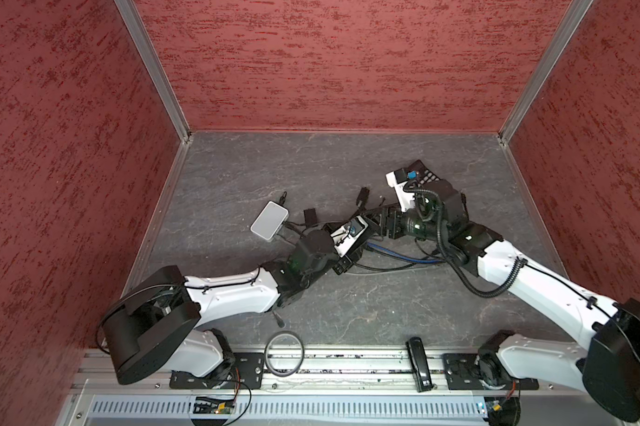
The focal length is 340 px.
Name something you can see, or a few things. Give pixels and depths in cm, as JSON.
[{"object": "black ethernet cable", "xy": [289, 223], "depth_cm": 98.0}, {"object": "blue ethernet cable", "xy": [381, 248], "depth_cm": 94.7}, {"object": "black power adapter with cord", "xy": [310, 215], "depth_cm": 100.7}]
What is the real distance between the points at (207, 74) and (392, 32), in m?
0.594
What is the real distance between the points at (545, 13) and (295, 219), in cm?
91.6
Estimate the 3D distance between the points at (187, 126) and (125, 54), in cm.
36.5
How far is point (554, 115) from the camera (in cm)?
102.5
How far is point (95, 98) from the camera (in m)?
0.805
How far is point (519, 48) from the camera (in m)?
1.018
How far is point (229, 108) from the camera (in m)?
1.194
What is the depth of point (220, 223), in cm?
99.8
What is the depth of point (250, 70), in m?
1.066
